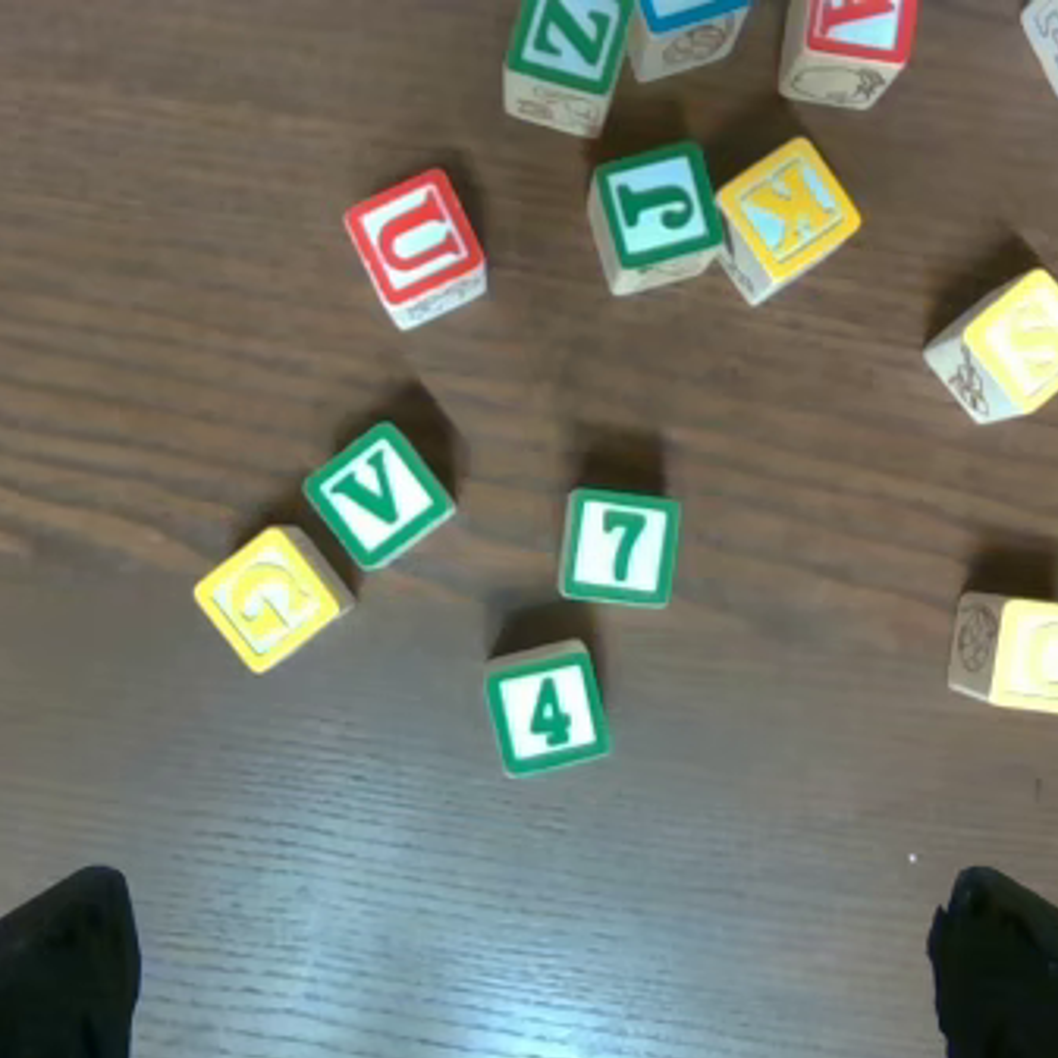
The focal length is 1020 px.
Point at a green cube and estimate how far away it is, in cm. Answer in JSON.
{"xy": [378, 497], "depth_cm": 27.9}
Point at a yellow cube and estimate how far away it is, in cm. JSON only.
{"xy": [274, 594], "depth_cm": 28.0}
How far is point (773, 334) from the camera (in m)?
0.309
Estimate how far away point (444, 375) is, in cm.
30.8
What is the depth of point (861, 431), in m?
0.310
